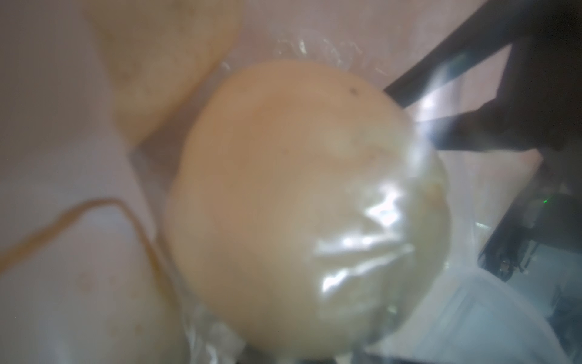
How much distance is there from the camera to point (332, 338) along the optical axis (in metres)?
0.052

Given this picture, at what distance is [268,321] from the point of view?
0.057m

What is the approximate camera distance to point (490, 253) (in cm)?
25.2

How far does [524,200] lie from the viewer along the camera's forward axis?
263 millimetres

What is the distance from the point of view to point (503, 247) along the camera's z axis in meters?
0.259

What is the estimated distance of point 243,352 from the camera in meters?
0.059

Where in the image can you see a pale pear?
[268, 196]
